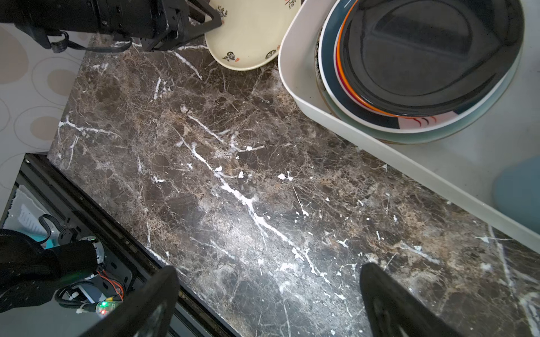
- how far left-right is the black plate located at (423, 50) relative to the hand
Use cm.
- right 16.3 cm
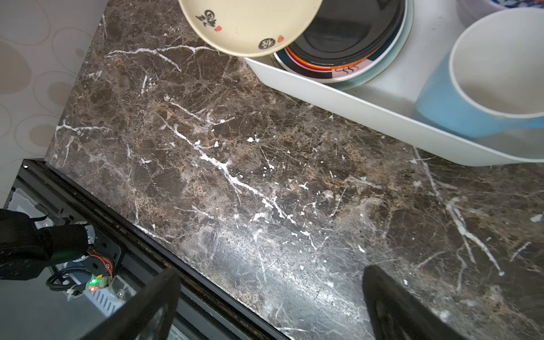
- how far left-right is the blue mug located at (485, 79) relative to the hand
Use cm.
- right 20.8 cm
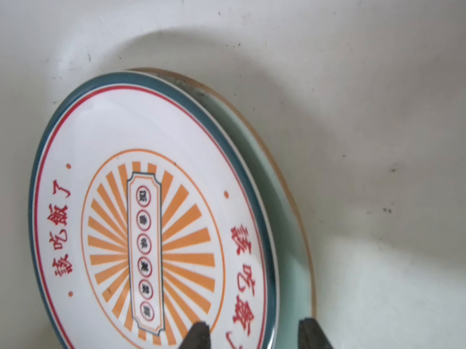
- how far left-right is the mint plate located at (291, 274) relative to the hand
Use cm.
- right 1.6 cm
